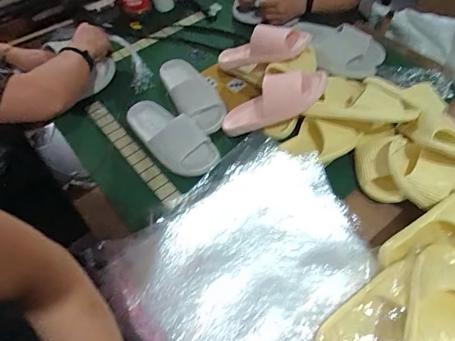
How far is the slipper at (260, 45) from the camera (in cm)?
80.3
